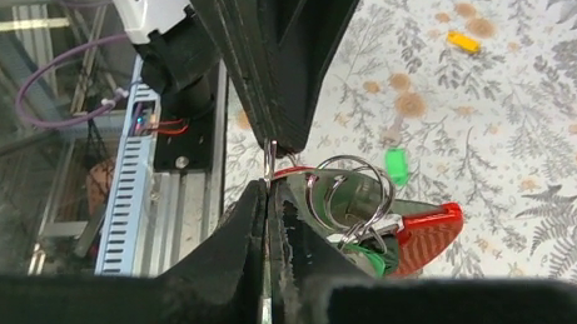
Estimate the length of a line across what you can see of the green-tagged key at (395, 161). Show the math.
Real size: about 4.4 cm
Edge pixels: (393, 149), (400, 185)
Size in pixels = sqrt((400 - 393)^2 + (185 - 149)^2) = 37 px
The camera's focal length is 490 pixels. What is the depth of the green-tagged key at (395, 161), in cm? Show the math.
Depth = focal length * real size / size in pixels = 490 * 4.4 / 37 = 58.3 cm
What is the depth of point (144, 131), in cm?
62.0
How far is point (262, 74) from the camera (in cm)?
16.2
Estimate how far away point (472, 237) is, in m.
0.519
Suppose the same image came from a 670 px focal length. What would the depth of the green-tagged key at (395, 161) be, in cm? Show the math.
Depth = focal length * real size / size in pixels = 670 * 4.4 / 37 = 79.7 cm
